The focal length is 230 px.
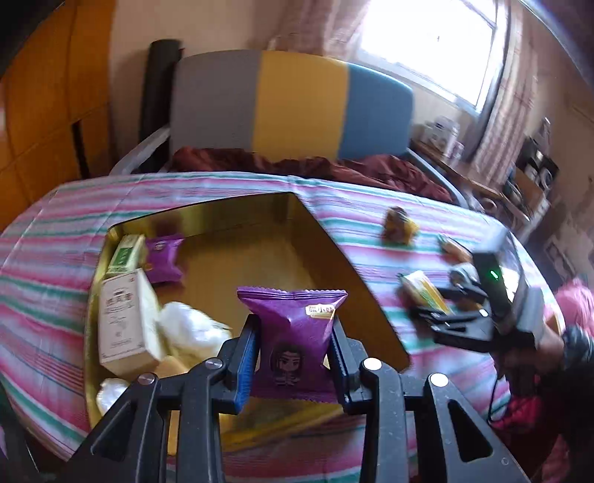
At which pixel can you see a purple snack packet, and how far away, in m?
(293,334), 0.090 m

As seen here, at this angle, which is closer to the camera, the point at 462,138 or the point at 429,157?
the point at 429,157

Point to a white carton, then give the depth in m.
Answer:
[123,320], 0.153 m

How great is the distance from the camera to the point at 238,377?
0.222 feet

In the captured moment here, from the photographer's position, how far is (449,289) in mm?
281

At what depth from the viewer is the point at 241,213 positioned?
319 millimetres

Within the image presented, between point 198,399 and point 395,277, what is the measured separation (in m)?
0.312

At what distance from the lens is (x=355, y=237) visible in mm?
356

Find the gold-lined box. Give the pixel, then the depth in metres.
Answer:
(238, 256), 0.296 metres

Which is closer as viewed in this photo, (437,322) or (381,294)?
(437,322)

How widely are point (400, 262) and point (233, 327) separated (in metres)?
0.264

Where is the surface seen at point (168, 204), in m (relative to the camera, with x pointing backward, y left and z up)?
(-0.360, 0.222, 0.099)

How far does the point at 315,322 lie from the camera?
0.305ft

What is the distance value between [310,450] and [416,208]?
0.527 meters

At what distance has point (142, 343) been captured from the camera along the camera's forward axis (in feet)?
0.473

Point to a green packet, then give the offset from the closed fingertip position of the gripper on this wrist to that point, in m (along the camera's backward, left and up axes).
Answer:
(124, 253), offset (-0.102, 0.211, 0.042)

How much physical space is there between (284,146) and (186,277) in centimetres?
81.0

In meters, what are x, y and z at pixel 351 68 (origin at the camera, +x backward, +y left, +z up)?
(-0.716, -0.262, 0.836)

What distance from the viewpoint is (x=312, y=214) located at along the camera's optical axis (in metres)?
0.288

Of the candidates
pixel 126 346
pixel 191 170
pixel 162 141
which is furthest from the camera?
pixel 162 141

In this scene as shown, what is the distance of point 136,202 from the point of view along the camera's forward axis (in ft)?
1.168
